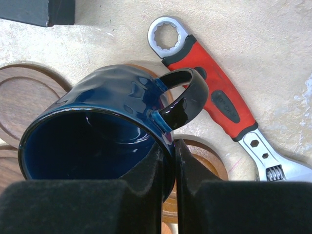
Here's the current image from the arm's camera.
In this picture, the navy cup at (98, 122) is left of the gripper or right? left
Going 1 centimetre along the direction the fingers point: short of the navy cup at (98, 122) still? yes
how far left or right do the fingers have to go to be in line with the wrench at (222, 104)
Report lengths in cm. right: 4.7 centimetres
How far back from the lens is the wrench at (222, 104) (cm)? 19.2 centimetres
